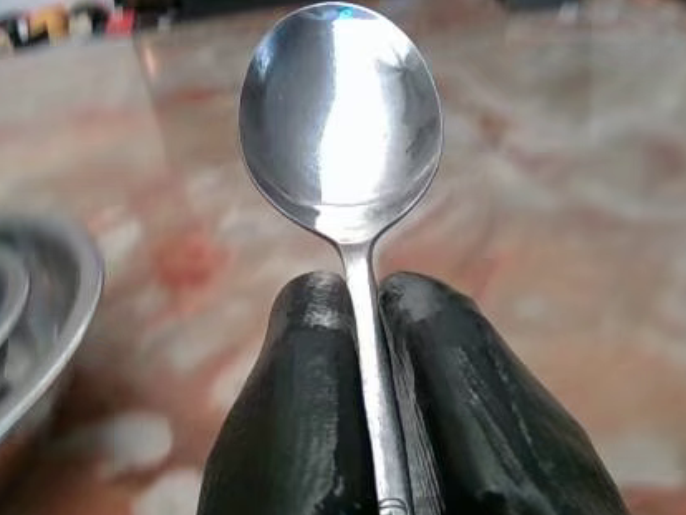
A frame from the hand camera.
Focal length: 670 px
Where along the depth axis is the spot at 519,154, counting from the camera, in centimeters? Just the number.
36.2

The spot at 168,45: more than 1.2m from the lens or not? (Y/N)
N.

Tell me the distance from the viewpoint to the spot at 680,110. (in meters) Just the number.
0.395

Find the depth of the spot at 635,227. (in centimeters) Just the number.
28.5

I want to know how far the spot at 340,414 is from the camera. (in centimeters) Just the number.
6.6

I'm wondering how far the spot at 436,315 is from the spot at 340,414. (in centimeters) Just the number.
2.1

